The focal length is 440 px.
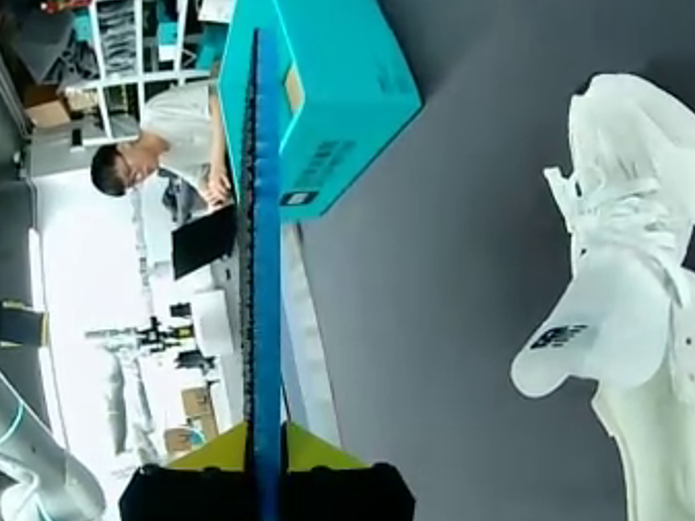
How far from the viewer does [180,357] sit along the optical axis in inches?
150.65

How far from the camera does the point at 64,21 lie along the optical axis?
96.91 inches

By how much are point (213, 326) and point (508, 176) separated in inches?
71.95

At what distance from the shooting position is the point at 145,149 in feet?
4.874

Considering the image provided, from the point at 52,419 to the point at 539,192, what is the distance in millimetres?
5036

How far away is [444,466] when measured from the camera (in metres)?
0.497

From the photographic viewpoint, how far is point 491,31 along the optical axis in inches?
13.28

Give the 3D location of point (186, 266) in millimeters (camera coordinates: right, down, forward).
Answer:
(-570, 22, 1469)

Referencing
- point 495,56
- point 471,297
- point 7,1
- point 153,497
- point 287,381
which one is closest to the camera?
point 153,497

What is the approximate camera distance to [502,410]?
0.401m

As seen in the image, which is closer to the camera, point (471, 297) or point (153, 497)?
point (153, 497)

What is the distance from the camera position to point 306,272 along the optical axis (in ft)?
2.885

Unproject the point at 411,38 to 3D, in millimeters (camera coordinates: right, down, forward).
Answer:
(81, -249, 442)

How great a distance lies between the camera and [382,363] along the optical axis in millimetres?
630

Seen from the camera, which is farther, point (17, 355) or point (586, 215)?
point (17, 355)

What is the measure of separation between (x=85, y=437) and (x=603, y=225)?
5.017 meters

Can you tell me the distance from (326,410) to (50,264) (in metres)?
4.438

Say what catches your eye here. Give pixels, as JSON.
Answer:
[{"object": "dark insole", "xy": [254, 235]}, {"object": "white shoe", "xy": [658, 359]}]
